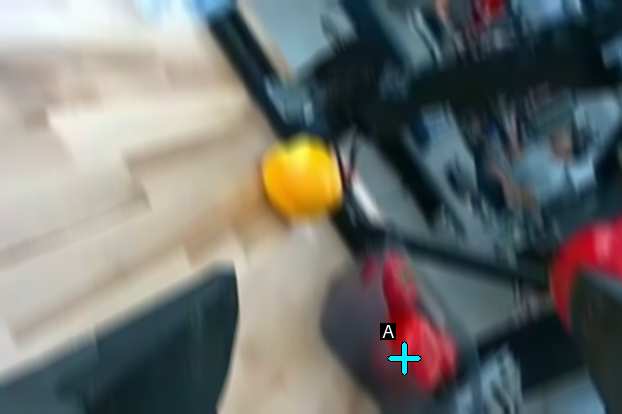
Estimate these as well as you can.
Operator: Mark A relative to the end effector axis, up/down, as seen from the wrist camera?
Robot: down by 0.272 meters
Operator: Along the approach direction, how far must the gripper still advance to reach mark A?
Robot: 0.344 meters
